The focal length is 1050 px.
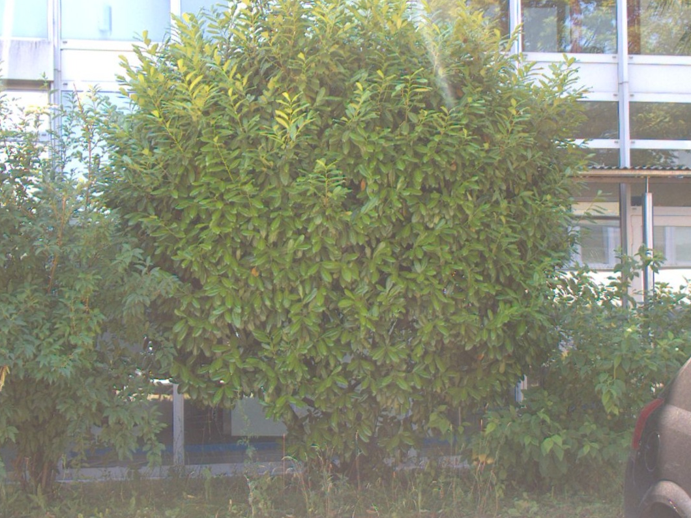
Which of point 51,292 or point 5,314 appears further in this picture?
point 51,292

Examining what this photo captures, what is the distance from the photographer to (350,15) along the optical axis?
7276mm

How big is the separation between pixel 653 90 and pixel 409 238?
19.2ft

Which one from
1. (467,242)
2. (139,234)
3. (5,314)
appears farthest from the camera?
(139,234)

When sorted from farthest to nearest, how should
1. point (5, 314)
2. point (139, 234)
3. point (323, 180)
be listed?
point (139, 234)
point (323, 180)
point (5, 314)

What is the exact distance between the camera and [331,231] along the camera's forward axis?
254 inches

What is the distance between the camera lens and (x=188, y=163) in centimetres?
668

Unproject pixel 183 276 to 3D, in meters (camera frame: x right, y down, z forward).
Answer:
(-1.11, 0.12, 7.24)

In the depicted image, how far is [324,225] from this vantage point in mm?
6375

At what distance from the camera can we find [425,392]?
23.7 feet

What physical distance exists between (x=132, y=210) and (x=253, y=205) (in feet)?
4.53

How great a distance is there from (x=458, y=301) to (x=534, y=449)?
1083mm

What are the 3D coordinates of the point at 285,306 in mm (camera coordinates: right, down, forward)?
(-377, 284, 6627)

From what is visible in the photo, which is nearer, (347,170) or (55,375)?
(55,375)

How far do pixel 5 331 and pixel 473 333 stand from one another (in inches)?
116

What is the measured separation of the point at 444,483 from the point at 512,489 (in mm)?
606

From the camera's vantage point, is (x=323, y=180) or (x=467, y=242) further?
(x=467, y=242)

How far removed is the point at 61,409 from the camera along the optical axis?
665 cm

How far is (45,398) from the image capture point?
6373 mm

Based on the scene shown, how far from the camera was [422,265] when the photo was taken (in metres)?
6.81

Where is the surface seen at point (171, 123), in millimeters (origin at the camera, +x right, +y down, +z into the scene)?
(-1135, -841, 6876)

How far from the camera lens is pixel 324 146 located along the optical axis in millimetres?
6709

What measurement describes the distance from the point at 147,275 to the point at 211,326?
0.62 metres
